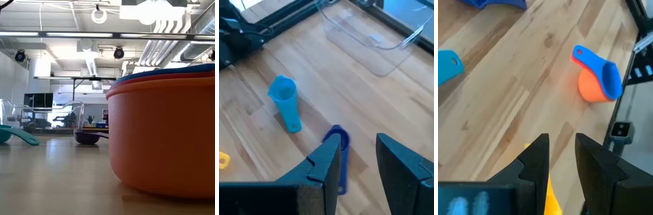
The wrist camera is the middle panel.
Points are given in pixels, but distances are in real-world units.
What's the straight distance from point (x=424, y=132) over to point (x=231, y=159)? About 0.42 m.
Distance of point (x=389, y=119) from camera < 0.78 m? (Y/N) Y.
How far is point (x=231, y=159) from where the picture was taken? About 0.43 m.
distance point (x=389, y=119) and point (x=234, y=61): About 0.44 m.
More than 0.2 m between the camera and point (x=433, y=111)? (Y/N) Y.
